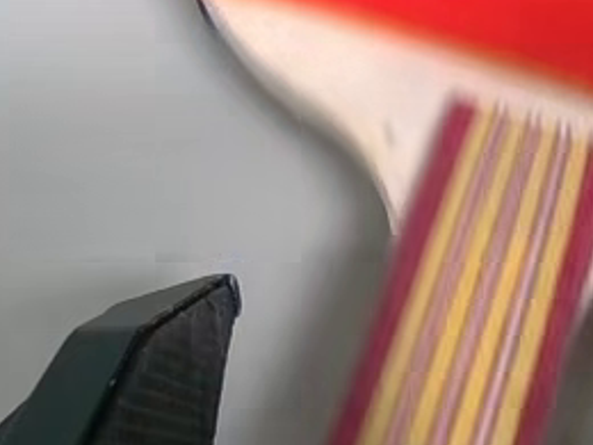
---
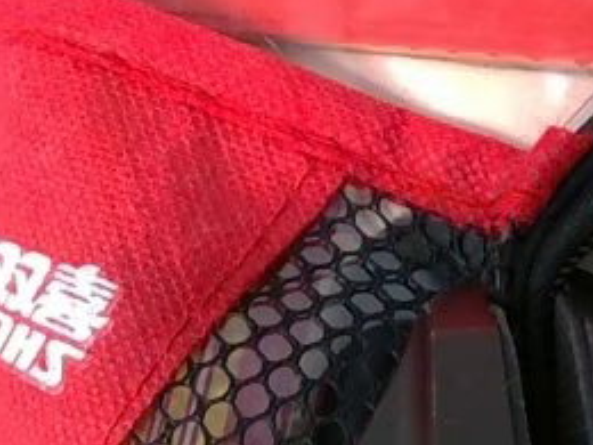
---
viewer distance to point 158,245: 11.2 centimetres
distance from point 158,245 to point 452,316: 4.4 centimetres
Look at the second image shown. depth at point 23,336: 12.1 centimetres
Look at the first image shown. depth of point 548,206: 12.1 centimetres
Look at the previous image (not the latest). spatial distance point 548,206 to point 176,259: 5.6 centimetres
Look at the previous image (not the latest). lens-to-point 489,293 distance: 11.5 centimetres
